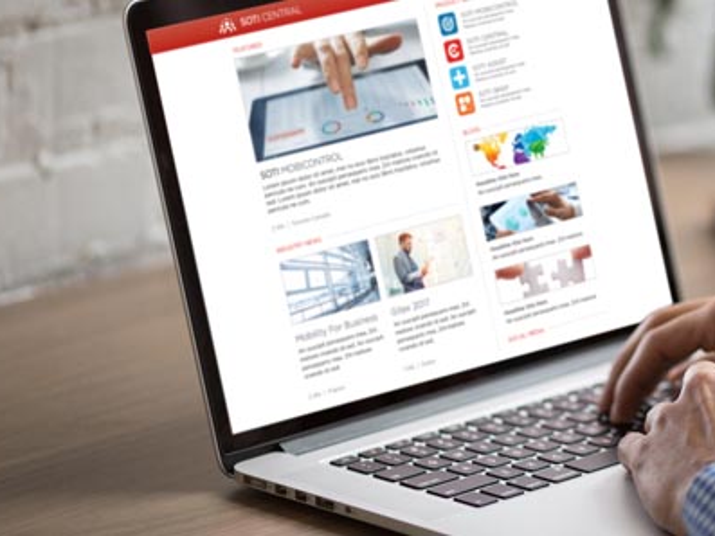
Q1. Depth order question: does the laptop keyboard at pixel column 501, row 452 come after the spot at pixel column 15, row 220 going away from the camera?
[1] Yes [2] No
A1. [2]

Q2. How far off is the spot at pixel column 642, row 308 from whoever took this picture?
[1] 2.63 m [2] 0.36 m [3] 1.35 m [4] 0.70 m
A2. [3]

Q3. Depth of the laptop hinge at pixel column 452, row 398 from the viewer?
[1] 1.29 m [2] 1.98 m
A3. [1]

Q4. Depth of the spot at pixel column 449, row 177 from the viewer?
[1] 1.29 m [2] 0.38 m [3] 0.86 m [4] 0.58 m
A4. [1]

